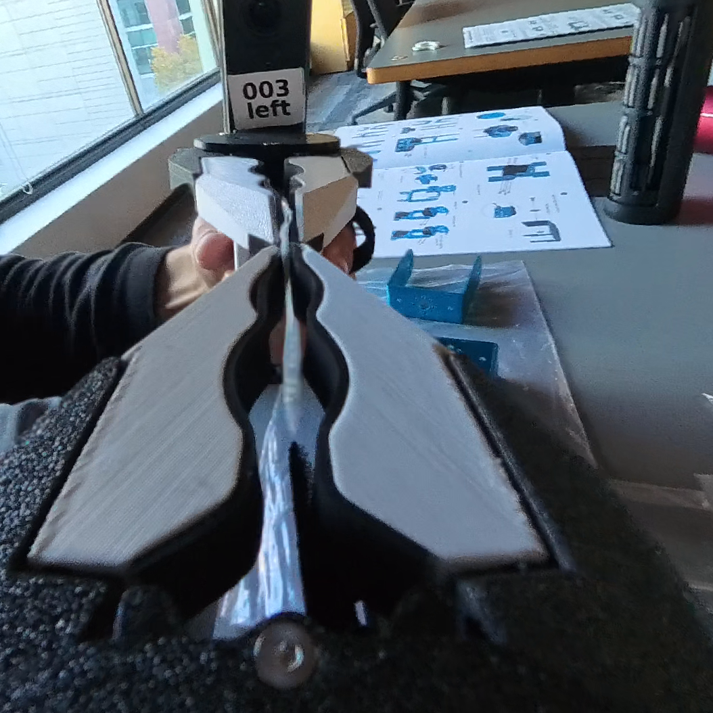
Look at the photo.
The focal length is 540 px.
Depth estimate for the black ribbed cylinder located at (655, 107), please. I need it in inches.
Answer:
about 16.6 inches
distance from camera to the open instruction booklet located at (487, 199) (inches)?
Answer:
about 21.4 inches
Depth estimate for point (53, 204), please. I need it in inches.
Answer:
about 79.2 inches
